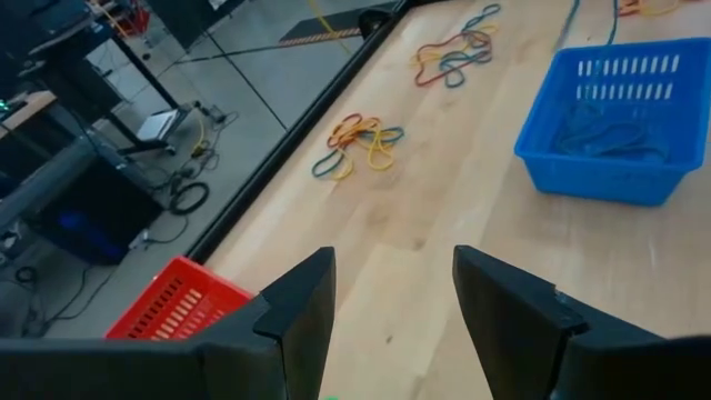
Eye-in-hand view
After mirroring the image left-to-right, is the blue basket at (628,90) on the right or left side? Answer: left
If I add a logo on one half, which half keeps it off the blue basket at (628,90), right or left? Answer: left
